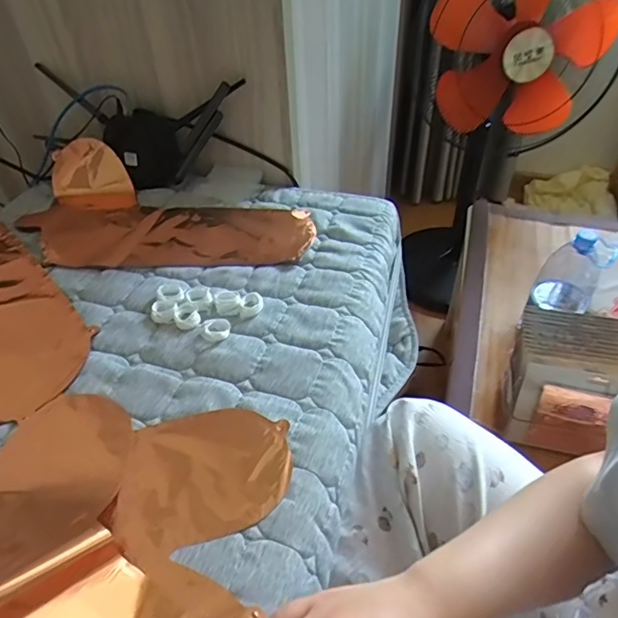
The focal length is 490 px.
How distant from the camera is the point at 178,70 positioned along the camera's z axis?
0.680 metres

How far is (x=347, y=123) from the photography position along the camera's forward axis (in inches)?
41.41

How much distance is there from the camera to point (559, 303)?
98.7 centimetres

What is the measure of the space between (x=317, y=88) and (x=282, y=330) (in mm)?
463

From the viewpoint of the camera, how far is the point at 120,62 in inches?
27.46

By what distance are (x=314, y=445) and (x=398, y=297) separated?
0.399 m

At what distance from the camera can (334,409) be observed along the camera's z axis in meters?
0.483

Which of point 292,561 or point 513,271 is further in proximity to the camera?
point 513,271

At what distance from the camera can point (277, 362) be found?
509mm

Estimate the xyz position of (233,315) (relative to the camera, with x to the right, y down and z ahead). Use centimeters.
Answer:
(-8.6, 0.8, 56.0)

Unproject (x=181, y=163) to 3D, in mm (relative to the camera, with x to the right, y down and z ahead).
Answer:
(-188, -216, 731)

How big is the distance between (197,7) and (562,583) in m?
0.717

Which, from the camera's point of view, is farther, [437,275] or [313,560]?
[437,275]

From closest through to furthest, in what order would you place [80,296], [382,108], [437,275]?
1. [80,296]
2. [382,108]
3. [437,275]

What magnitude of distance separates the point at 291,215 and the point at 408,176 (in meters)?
1.316

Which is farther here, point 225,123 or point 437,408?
point 225,123

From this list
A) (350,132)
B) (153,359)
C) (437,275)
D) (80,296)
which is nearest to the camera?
(153,359)

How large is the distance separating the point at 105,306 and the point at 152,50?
36.0 centimetres

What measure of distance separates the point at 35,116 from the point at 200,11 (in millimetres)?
357

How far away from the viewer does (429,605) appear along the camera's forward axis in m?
0.346

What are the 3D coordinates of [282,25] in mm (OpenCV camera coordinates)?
(-32, -348, 606)

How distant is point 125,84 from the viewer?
720 mm

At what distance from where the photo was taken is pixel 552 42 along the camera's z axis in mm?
1056
